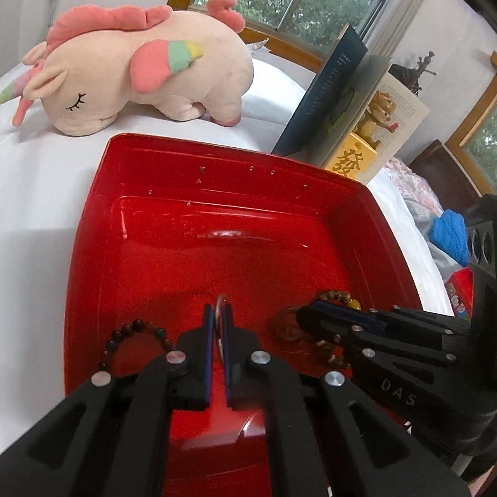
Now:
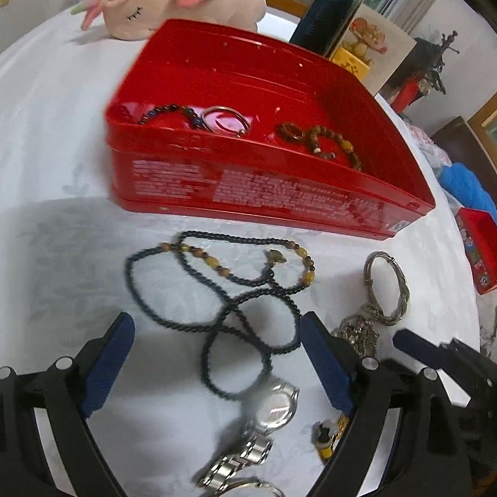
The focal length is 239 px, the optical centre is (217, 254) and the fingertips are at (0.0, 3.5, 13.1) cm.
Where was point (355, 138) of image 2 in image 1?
[362, 276]
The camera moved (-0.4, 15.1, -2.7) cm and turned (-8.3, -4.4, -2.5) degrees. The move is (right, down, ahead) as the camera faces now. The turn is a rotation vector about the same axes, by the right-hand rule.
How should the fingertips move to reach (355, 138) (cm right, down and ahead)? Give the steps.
Same point in image 1: (362, 276)
Lens distortion: too large to triangulate
Estimated depth ≈ 22.8 cm
Right of the camera ≈ 16.7 cm
Down from the camera ≈ -14.0 cm
Offset = (right, down, depth) - fingertips = (16.7, -14.0, 22.8) - (0.0, 3.5, 13.1) = (16.7, -17.5, 9.7) cm
Between the fingers? no
